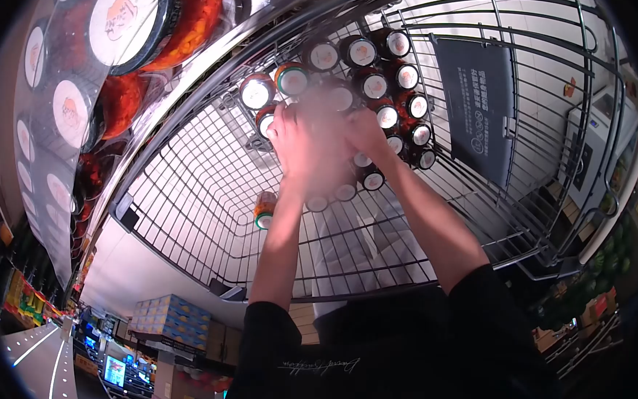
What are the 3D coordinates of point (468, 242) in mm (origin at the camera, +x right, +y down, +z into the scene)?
(180, 52, 224)

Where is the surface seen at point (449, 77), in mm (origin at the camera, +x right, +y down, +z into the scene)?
(229, -212, 300)

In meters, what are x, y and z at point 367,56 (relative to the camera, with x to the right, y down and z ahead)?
(0.091, -0.262, 0.346)

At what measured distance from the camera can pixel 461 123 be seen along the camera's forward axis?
13.68 inches

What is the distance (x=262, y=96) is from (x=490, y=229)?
0.526 meters

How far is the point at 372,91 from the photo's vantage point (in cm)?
39.6

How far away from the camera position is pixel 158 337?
214.8cm

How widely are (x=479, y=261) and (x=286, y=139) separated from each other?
36.0 centimetres

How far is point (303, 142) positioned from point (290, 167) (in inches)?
2.03

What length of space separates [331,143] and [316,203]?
154mm

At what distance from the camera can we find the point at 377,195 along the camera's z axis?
54.2 cm

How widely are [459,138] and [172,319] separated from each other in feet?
11.863

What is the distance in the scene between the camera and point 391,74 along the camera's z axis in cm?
42.2

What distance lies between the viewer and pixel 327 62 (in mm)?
341

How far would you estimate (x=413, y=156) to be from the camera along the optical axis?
1.732 ft

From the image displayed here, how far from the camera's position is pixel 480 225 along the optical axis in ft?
1.272

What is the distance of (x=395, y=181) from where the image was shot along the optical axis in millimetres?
330
